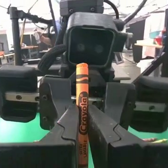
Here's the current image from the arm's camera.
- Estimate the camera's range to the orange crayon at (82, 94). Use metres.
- Roughly 0.101 m.
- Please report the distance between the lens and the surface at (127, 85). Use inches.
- That's 5.6 in.
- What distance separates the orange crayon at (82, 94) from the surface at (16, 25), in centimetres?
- Straight line: 105.7 cm.
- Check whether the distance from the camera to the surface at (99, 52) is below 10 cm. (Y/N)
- N
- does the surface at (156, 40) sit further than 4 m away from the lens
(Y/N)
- N
